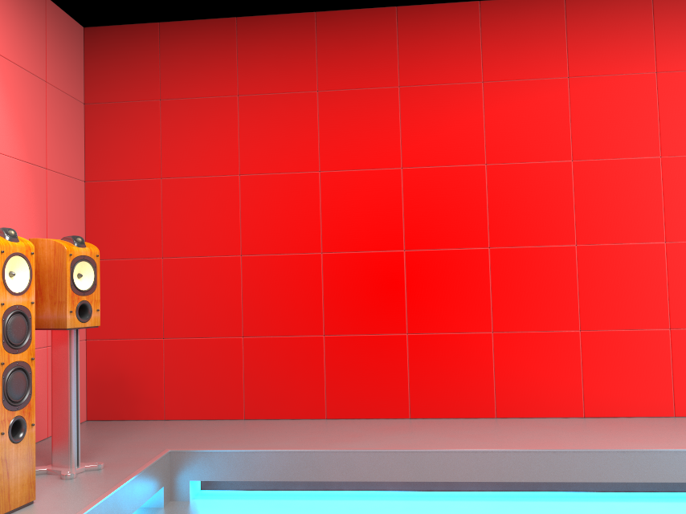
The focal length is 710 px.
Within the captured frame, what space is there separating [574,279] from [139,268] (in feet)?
8.64

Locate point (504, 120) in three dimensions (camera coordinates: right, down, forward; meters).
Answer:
(0.96, -0.82, 4.28)

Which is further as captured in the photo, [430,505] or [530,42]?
[530,42]

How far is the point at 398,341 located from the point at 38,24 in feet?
9.01

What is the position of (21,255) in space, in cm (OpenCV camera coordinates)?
(-122, 0, 265)

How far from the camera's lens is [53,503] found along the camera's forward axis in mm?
2681

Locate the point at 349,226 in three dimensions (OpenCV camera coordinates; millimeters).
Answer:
(40, -183, 4324)

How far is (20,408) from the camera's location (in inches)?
104

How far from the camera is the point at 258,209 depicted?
172 inches

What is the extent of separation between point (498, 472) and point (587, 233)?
5.16 feet

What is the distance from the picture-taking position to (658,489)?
3.56 metres

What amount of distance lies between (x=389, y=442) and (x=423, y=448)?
231 mm

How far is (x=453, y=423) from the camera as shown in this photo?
13.4 ft

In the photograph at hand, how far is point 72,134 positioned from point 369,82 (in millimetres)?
1844

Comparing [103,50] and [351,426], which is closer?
[351,426]

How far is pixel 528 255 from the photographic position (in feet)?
13.9

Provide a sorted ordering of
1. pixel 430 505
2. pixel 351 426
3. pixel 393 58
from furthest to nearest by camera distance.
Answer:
pixel 393 58
pixel 351 426
pixel 430 505

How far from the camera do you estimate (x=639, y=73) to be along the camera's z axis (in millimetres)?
4238

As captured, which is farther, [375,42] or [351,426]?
[375,42]

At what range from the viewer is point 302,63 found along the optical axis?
14.4ft

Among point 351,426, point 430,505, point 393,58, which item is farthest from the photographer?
point 393,58

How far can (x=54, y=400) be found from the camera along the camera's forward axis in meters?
3.17

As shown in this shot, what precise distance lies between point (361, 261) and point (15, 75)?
85.5 inches
